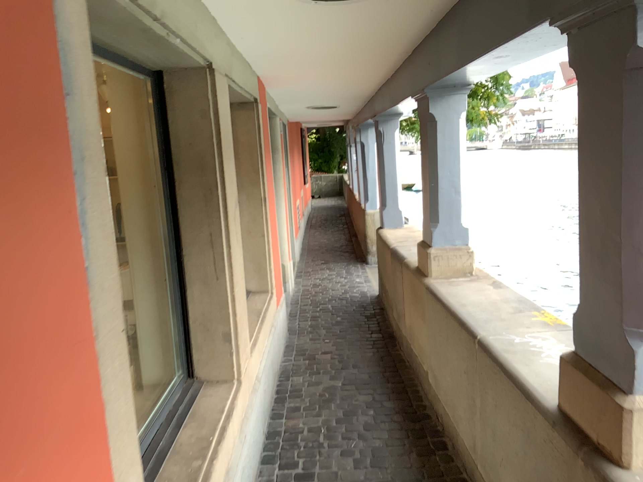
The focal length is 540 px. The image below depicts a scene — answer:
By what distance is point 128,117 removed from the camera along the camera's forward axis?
2307mm

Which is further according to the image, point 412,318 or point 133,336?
point 412,318

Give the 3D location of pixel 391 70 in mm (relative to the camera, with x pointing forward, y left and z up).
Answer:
(3908, -550, 1242)

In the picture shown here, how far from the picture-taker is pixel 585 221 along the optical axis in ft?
4.68

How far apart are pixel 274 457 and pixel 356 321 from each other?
2278 mm

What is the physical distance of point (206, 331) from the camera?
2.42 metres

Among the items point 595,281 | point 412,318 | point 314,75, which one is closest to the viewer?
point 595,281

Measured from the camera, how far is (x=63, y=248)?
860 mm

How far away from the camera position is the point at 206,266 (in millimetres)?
2367

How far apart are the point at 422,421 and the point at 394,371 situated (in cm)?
71

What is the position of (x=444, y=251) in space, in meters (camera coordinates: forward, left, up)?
(3.28, -0.78, -0.06)

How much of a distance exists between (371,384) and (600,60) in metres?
2.57

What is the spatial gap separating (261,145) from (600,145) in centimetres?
280

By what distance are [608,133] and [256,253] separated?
2856 mm

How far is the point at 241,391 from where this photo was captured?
2426 mm

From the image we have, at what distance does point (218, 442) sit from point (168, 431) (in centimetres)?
19

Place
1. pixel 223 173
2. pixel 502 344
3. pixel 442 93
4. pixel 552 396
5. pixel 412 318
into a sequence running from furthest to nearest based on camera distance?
pixel 412 318 > pixel 442 93 > pixel 223 173 > pixel 502 344 > pixel 552 396

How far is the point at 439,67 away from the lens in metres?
2.79

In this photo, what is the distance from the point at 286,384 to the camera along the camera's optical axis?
354 centimetres

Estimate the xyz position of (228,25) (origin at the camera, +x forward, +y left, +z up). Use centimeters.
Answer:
(245, 40, 99)

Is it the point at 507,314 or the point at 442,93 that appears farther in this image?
the point at 442,93

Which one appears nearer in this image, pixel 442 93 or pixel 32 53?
pixel 32 53

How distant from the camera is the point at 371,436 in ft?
9.20
